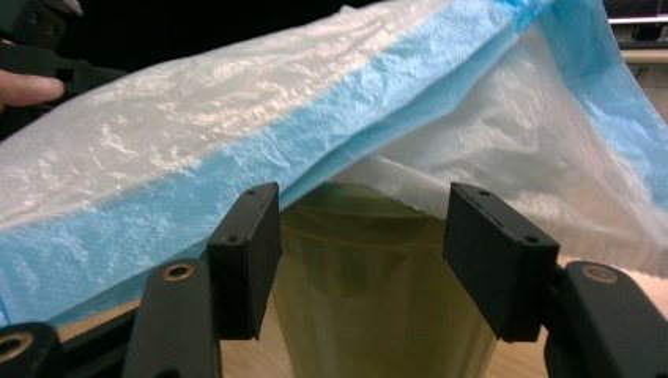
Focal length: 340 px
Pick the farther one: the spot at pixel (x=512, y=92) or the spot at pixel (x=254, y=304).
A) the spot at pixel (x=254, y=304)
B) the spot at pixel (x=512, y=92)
B
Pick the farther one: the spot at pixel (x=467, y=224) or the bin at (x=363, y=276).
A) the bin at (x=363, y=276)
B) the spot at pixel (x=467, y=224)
A
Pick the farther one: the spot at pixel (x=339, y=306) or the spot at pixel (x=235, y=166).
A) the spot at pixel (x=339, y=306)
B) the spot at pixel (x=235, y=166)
A
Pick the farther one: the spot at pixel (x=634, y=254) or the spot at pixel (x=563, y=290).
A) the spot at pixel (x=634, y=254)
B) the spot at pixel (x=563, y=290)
A
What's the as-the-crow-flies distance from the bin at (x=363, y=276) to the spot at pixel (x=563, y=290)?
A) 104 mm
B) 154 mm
A
